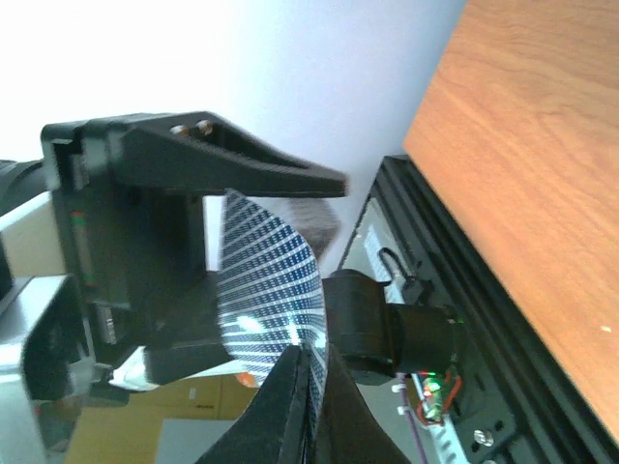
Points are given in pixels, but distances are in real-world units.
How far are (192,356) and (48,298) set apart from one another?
61 millimetres

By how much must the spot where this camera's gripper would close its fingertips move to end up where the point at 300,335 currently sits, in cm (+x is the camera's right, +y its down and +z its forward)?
(-0.4, -0.7, 0.3)

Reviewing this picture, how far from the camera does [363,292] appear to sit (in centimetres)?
31.7

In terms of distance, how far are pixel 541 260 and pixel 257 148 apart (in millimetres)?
231

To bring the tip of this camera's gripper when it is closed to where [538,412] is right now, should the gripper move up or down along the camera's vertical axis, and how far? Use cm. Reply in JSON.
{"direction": "down", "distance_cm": 9.6}

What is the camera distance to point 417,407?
0.397 m

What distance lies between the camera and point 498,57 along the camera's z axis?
1.154ft

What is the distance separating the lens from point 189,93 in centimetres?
48.9

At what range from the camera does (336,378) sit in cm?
7.2

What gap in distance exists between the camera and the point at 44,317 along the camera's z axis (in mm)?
103

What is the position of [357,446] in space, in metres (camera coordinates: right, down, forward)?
(0.007, 0.030, 0.052)

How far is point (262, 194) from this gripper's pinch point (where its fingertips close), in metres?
0.062

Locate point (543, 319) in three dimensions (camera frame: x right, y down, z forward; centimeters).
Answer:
(16.5, 6.3, 26.6)

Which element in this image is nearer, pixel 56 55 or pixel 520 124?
pixel 520 124

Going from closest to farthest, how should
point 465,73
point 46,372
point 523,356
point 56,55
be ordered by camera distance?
point 46,372
point 523,356
point 465,73
point 56,55

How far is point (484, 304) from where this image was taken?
1.129 ft

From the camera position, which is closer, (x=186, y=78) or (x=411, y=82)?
(x=186, y=78)

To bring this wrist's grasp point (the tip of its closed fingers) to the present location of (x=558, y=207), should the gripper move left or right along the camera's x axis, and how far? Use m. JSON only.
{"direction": "right", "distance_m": 0.176}

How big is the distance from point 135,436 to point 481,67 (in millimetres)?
2438

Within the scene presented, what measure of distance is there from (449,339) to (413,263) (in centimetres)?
12.1

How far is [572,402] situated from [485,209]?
162 millimetres

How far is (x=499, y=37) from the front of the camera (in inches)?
13.96

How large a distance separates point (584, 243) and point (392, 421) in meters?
0.304

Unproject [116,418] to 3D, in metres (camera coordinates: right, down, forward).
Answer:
(-1.101, 1.064, 2.135)

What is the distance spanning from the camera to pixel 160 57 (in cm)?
45.9

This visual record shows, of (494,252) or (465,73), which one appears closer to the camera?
(494,252)

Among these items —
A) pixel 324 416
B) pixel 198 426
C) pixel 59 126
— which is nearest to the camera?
pixel 324 416
